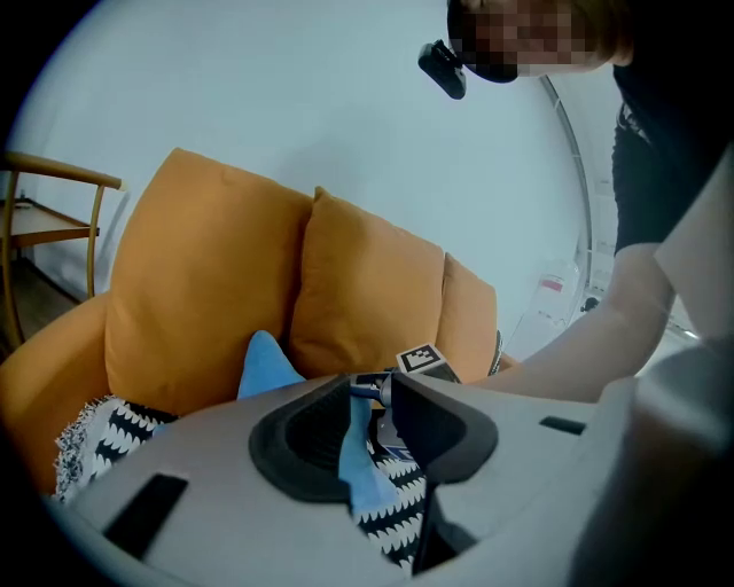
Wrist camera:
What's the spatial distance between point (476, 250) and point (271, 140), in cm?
74.5 cm
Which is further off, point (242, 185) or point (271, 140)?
point (271, 140)
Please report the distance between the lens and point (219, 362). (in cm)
20.9 cm
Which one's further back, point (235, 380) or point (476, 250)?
point (476, 250)
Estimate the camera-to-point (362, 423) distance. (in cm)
22.4 cm
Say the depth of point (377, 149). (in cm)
37.8 cm
